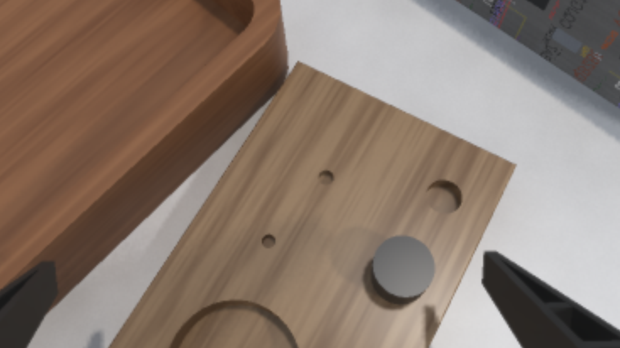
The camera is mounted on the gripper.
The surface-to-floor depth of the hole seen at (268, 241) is 0.4 centimeters.
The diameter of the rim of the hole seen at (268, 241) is 0.4 centimeters.
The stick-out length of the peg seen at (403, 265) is 1.4 centimeters.
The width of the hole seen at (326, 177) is 0.5 centimeters.
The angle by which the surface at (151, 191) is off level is 90°.
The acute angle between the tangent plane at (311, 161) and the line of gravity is 90°.
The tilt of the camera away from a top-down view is 20°.
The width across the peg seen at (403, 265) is 1.6 centimeters.
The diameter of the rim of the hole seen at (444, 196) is 1.1 centimeters.
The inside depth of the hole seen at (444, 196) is 0.6 centimeters.
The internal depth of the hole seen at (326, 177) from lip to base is 0.4 centimeters.
